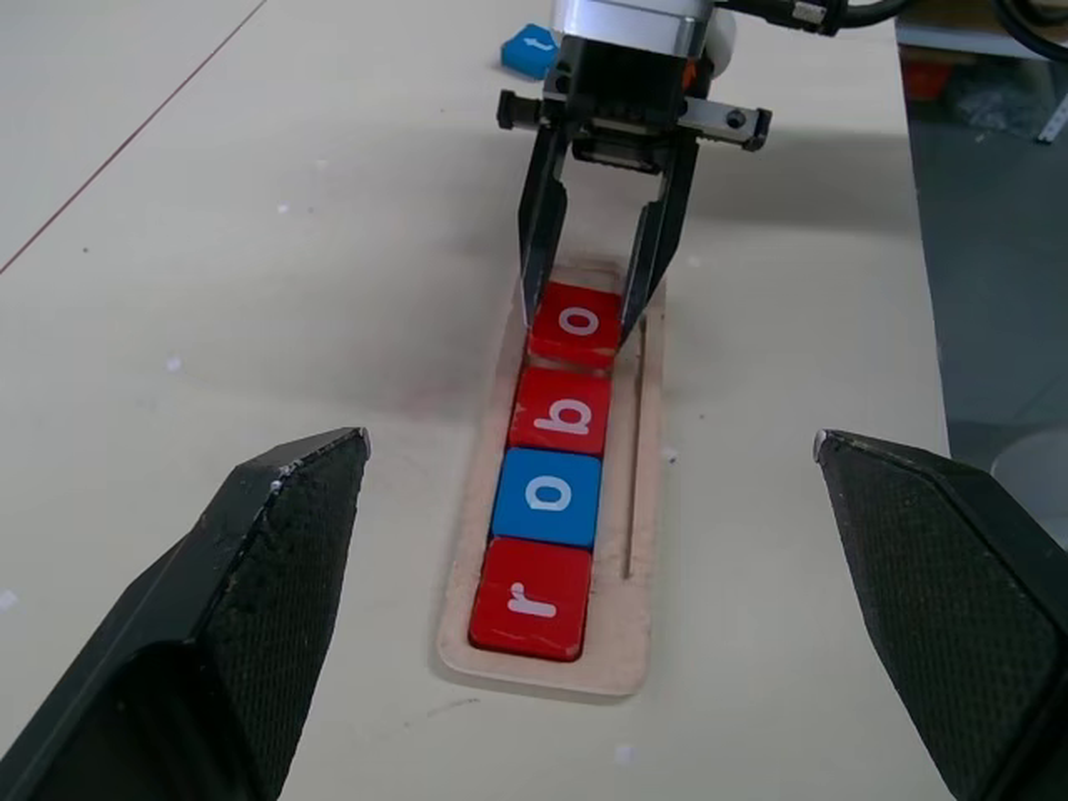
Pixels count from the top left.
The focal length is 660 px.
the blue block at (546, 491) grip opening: 31 mm.
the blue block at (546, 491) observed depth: 203 mm.
